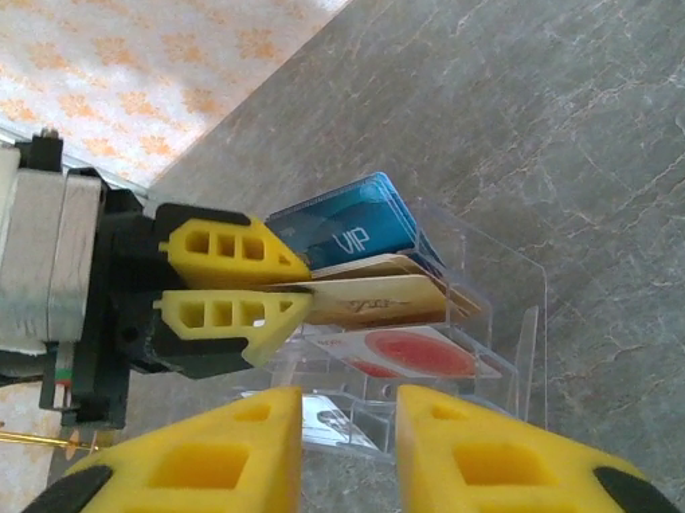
Measured against the claw, the gold credit card seen at (378, 296) lies right.
To be in line with the red-and-white card seen at (418, 356), the fingertips should slide 3 cm right.
The separation between the fingertips and the blue VIP card seen at (351, 232) measures 15 cm.
The distance from the camera to the red-and-white card seen at (418, 356) is 25 cm.
The gripper's remaining advance to be level with the gold credit card seen at (378, 296) is 12 cm.
